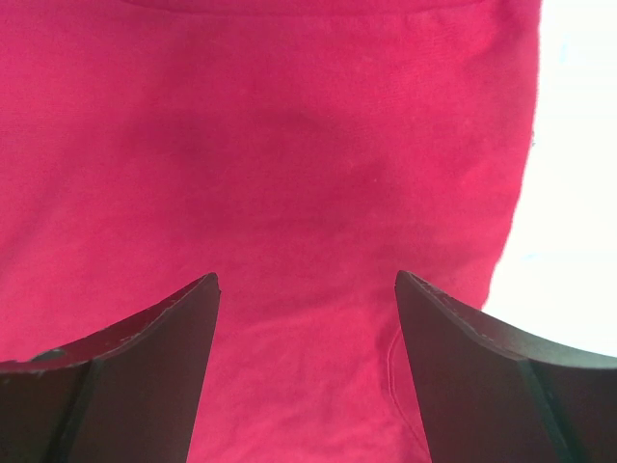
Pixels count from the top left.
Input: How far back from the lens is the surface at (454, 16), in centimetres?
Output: approximately 17.7 cm
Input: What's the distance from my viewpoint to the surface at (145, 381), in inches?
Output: approximately 3.3 in
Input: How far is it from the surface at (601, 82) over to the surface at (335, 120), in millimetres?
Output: approximately 141 mm
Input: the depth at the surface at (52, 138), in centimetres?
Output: approximately 17.4 cm
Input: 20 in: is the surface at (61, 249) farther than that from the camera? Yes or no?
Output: no
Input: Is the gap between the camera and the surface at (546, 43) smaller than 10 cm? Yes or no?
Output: no
